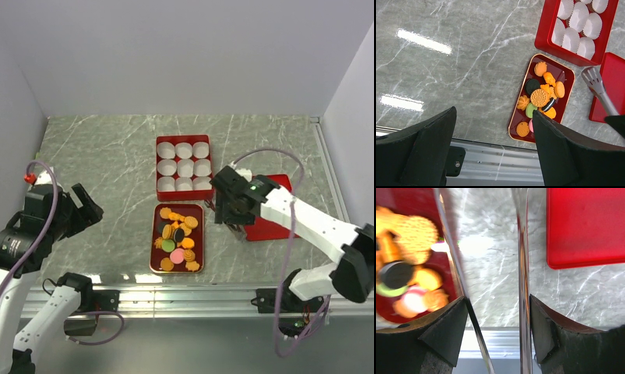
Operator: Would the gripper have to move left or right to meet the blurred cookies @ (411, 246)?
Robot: left
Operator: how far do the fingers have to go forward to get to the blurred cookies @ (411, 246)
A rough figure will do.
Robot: approximately 9 cm
